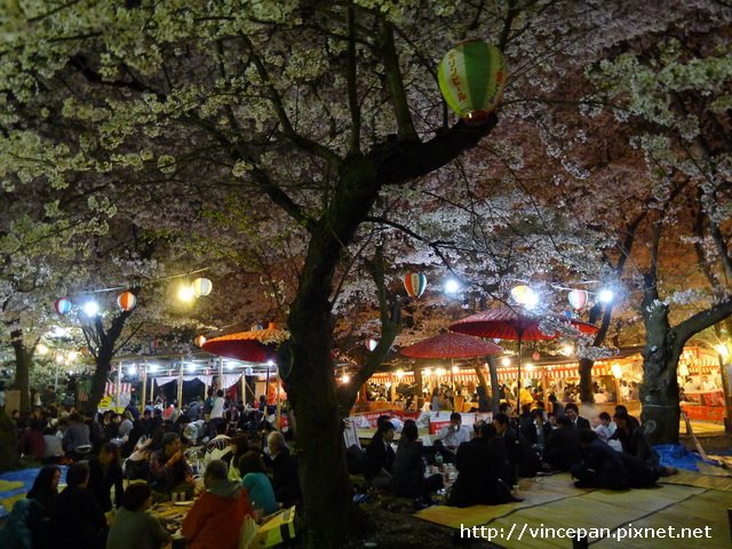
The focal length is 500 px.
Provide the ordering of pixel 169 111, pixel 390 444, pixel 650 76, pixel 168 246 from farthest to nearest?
pixel 168 246 → pixel 390 444 → pixel 169 111 → pixel 650 76

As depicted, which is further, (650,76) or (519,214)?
(519,214)

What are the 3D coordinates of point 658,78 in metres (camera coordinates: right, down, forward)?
(3.76, -2.52, 6.41)

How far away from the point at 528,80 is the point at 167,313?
1855 cm

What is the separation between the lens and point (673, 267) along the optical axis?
2238cm

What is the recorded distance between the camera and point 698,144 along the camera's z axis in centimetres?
1180

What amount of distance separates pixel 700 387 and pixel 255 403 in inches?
946

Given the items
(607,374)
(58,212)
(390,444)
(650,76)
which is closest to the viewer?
(650,76)

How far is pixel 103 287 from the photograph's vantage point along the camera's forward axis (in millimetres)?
17891

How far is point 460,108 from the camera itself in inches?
198

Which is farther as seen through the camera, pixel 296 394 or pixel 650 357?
pixel 650 357

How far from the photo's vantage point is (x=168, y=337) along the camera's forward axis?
30453 mm

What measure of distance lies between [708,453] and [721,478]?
259 inches

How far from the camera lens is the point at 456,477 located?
8594 mm

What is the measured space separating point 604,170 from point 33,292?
18369 millimetres

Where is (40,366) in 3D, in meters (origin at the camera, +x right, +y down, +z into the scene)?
(-22.92, 6.48, 35.09)

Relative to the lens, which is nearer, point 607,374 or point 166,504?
point 166,504

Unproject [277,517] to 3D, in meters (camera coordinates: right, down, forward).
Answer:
(-1.18, 3.23, 6.61)

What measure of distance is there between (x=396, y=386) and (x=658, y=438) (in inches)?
933

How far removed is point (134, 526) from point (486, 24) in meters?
8.72

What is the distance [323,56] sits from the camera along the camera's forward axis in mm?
8438

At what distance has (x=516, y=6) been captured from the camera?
6.11m

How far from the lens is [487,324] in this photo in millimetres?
11188
